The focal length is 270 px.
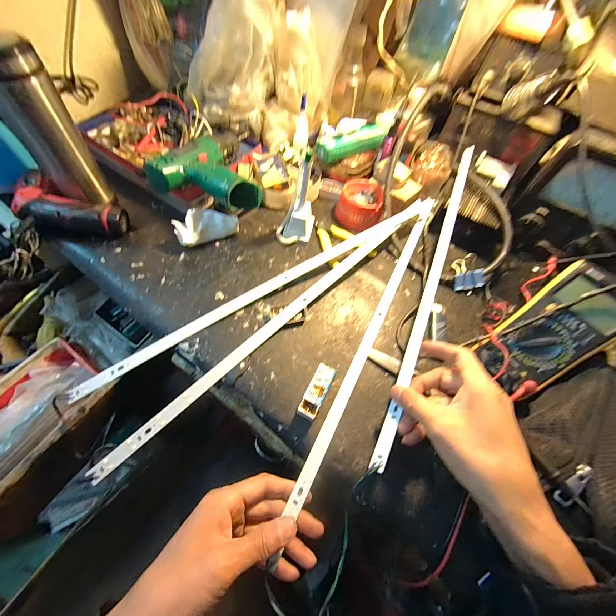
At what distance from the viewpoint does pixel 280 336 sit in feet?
1.167

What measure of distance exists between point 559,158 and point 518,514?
0.491m

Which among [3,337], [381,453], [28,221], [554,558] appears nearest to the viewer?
[554,558]

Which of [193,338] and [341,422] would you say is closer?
[341,422]

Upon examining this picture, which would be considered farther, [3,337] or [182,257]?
[3,337]

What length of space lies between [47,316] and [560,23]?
1.018 metres

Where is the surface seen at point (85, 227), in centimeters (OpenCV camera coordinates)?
(-32.2, -11.6, 39.0)

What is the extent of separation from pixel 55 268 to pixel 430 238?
0.690 m

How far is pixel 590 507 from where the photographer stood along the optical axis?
23.1cm

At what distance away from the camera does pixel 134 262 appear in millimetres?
395

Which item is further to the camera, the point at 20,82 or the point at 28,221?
the point at 28,221

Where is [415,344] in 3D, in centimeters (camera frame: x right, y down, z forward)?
(12.9, 4.3, 32.3)

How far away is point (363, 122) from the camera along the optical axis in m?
0.501

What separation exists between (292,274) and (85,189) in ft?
1.142

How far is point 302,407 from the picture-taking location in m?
0.297

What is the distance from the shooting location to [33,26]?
1.395ft

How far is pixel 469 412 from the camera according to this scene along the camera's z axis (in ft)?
0.755

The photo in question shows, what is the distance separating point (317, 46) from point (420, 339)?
538 mm

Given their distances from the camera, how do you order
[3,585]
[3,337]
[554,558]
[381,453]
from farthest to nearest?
[3,585] > [3,337] > [381,453] > [554,558]

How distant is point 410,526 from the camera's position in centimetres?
26.9

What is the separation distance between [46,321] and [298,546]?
534mm

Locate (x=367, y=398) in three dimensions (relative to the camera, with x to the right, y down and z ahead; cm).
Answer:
(7.2, 10.9, 32.3)

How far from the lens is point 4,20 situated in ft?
1.295
